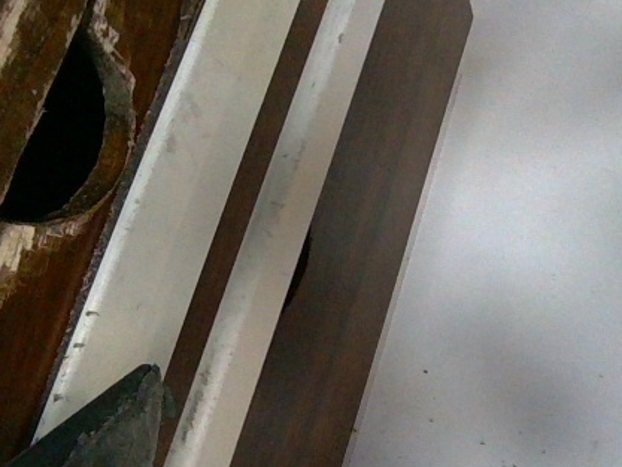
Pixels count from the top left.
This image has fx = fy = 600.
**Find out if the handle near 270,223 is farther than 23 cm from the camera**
Nope

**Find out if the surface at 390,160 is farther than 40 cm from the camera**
Nope

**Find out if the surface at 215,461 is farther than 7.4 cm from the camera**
Yep

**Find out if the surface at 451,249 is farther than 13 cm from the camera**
Yep

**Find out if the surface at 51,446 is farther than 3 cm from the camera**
Yep

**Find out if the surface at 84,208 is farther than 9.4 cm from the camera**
Yep

